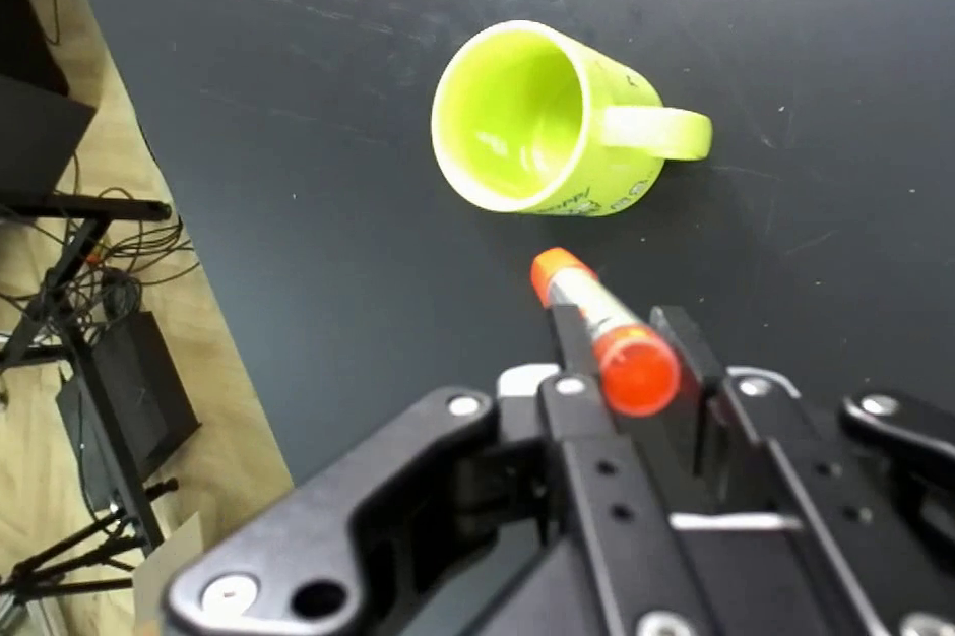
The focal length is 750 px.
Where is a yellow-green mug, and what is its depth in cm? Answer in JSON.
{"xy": [622, 171], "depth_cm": 35.6}
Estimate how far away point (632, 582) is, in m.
0.075
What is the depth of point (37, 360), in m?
2.111
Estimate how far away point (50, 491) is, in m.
2.372
